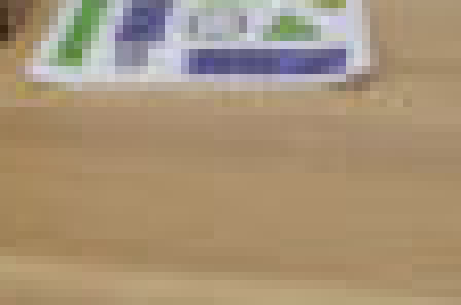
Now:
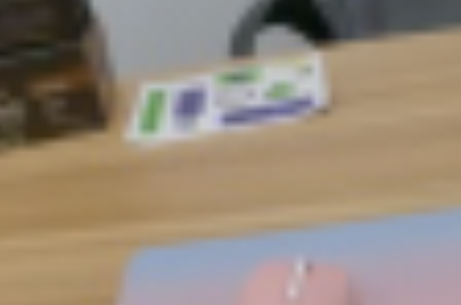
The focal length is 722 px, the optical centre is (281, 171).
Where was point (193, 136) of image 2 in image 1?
[138, 84]
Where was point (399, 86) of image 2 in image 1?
out of view
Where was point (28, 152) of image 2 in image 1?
out of view
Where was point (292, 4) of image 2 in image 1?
out of view
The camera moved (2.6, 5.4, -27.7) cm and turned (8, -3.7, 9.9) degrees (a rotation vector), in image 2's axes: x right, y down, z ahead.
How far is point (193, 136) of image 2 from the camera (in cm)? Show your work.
Match in image 1: (138, 84)
Lens distortion: small
Corrected for the turn = (138, 84) rotated by (-8, 3.7, -9.9) degrees = (182, 207)
Parallax in y = 207 - 136 = 71 px
Pixels from centre = 207 - 171 = 36 px
Depth = (focal length * move down - pixels from centre * move ahead) / parallax = (722 * 5.4 - 36 * (-27.7)) / 71 = (3898.8 - (-997.2)) / 71 = 4896 / 71 = 69.0 cm
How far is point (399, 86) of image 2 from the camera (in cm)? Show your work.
Match in image 1: out of view, so can't triangulate
Estimated depth ≈ 70.3 cm
